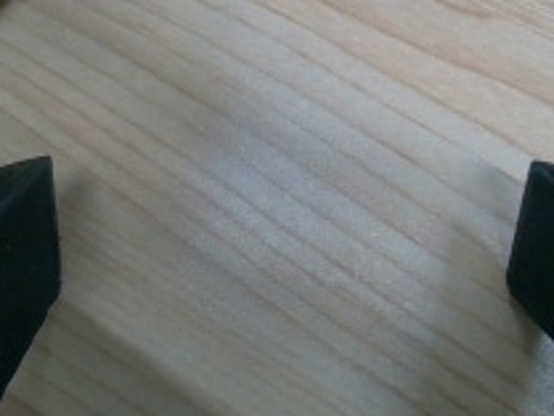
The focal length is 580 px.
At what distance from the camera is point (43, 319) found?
0.304 feet

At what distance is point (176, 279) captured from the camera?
3.98 inches

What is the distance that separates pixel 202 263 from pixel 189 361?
0.66 inches

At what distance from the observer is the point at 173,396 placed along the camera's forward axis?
9.4 cm

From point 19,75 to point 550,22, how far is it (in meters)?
0.117

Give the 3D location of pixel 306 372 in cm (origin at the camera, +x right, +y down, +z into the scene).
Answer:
(0.4, 2.7, 9.7)

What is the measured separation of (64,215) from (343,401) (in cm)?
5.8

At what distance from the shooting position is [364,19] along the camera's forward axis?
5.03 inches

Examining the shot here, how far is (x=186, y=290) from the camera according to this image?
0.330ft

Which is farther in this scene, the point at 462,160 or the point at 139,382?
the point at 462,160

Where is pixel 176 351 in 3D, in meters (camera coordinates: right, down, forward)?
(-0.017, 0.024, 0.096)

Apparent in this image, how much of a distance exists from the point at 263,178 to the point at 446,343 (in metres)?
0.043

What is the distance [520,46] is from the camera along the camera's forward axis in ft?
0.419

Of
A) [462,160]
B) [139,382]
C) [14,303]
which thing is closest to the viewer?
[14,303]

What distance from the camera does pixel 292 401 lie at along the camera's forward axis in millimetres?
95

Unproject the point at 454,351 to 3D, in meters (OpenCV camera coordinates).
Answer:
(0.029, 0.024, 0.100)

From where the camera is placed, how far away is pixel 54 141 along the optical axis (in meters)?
0.110

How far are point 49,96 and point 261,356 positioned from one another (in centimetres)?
6.7

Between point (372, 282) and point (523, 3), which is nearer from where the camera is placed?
point (372, 282)

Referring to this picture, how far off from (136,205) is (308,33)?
0.177ft

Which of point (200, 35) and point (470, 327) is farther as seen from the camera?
point (200, 35)

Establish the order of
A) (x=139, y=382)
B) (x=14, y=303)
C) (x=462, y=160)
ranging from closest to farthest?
(x=14, y=303)
(x=139, y=382)
(x=462, y=160)

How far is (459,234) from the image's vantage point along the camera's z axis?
10.9 cm
